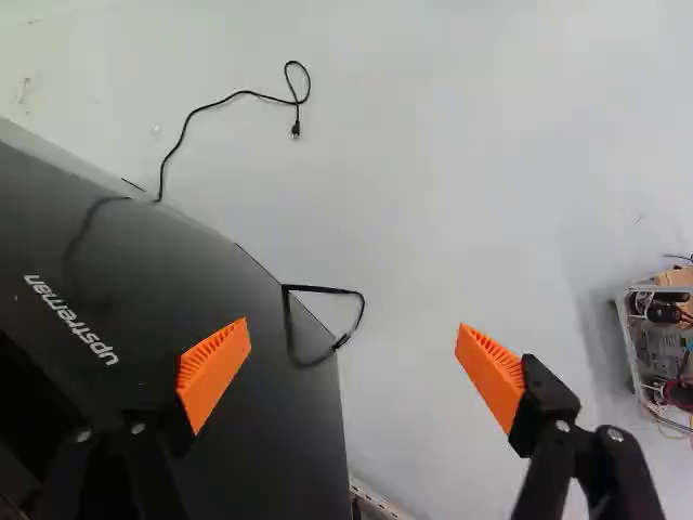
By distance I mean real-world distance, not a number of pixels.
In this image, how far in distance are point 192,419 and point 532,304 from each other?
1146mm

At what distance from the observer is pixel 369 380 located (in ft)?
2.975

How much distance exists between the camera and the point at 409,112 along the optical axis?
977mm

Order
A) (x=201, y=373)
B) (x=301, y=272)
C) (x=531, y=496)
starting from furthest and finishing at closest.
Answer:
1. (x=301, y=272)
2. (x=201, y=373)
3. (x=531, y=496)

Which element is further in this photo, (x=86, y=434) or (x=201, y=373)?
(x=201, y=373)

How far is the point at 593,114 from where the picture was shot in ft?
3.454

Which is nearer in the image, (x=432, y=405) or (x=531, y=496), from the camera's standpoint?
(x=531, y=496)

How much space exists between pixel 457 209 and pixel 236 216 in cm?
80.1

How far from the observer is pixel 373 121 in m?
0.960

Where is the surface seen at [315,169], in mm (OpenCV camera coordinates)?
(-153, -376, 930)

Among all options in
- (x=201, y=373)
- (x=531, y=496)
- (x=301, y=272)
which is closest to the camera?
(x=531, y=496)

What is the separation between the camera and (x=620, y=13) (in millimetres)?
1094

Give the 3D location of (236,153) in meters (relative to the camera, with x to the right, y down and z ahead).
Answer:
(-0.426, -0.423, 0.900)

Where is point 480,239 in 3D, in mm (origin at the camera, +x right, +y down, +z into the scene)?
(462, -129, 981)

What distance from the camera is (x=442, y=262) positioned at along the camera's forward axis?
962mm

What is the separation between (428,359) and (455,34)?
1.272 m

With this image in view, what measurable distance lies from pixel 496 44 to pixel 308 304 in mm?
1276

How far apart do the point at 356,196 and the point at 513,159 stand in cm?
64.1

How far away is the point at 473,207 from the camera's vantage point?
98.5 cm

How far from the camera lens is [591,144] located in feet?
3.432

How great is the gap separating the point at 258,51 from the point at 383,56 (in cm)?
46.5

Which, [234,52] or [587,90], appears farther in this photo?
[587,90]

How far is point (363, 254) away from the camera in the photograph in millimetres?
933
